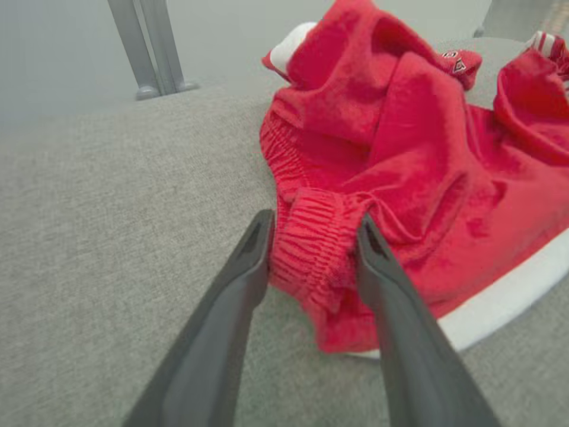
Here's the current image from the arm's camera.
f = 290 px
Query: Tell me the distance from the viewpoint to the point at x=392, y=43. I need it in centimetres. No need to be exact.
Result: Roughly 13 centimetres from the viewpoint.
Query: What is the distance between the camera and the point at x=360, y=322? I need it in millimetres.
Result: That's 103 millimetres.
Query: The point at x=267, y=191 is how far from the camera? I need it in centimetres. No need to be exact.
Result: Roughly 16 centimetres.
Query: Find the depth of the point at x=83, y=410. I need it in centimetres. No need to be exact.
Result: Roughly 10 centimetres.
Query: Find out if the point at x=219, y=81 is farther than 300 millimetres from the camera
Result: Yep.
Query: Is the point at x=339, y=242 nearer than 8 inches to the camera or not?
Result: Yep.
